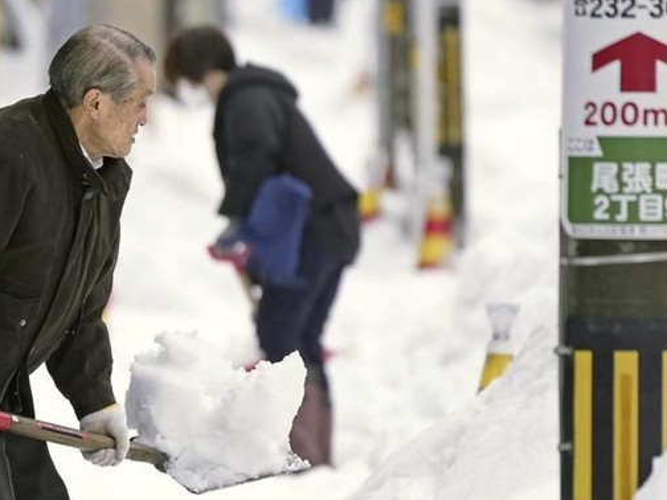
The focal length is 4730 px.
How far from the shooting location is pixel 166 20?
170 feet

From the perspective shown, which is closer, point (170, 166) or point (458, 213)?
point (458, 213)

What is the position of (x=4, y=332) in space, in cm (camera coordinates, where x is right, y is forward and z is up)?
(-72, 1030, -18)

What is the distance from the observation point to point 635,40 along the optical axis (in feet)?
29.9

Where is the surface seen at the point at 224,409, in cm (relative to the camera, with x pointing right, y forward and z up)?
(-26, 1123, -38)

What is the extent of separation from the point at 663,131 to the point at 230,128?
866 cm

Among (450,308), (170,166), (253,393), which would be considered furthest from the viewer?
(170,166)

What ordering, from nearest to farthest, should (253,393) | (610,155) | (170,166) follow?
(610,155)
(253,393)
(170,166)

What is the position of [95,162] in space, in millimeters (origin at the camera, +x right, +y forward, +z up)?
(-529, 10516, 196)

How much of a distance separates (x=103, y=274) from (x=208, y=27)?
7055 millimetres

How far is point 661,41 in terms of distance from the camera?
911 centimetres

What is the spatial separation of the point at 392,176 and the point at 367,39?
87.1ft

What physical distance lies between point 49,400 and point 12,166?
311 inches

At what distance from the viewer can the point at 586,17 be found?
361 inches

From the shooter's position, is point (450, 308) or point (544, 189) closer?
point (450, 308)

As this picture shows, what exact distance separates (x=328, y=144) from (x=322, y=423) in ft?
91.9

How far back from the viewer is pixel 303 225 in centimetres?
1781

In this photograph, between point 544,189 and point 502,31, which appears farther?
point 502,31

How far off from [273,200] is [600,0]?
858 centimetres

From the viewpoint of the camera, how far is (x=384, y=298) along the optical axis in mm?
29937

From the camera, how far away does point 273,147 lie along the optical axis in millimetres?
17721

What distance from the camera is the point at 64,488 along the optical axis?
1114 cm

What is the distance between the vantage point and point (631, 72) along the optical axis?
9.13 metres
